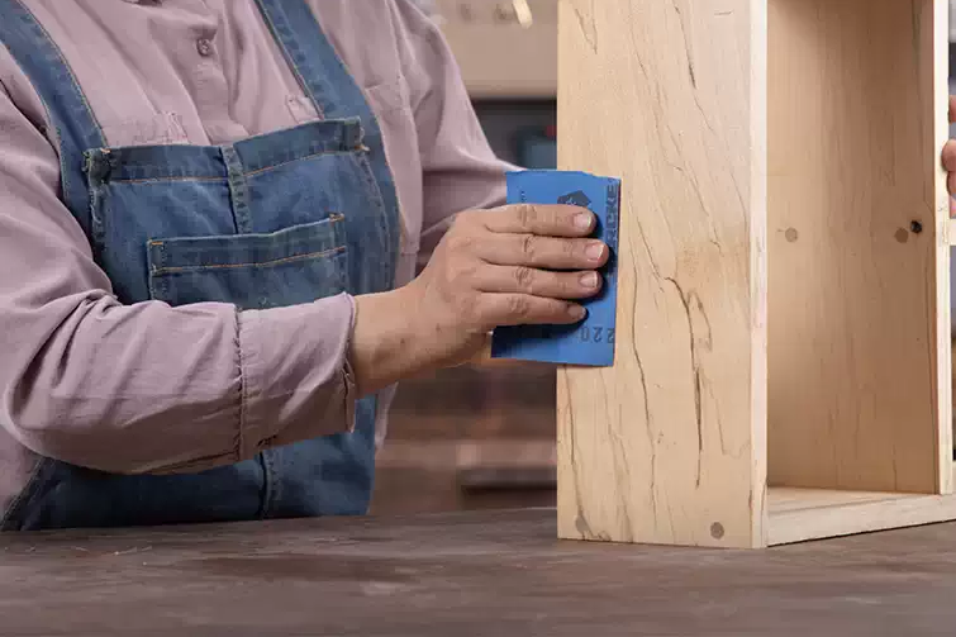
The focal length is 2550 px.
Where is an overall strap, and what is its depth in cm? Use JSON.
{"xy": [300, 36], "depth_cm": 185.9}
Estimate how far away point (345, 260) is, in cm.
183.2
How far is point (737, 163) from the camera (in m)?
1.49
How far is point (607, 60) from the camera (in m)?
1.53
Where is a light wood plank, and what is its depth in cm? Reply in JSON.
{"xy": [859, 231], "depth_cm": 164.4}
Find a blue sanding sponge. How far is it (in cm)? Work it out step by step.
Pixel: (600, 305)
Edges: (565, 364), (575, 171)
Size in the image = √((575 − 565)² + (364 − 171)²) = 193 px
Actual size ≈ 11.5 cm
Distance from the camera = focal length × actual size ÷ size in the image = 2550 × 11.5 ÷ 193 = 151.9 cm
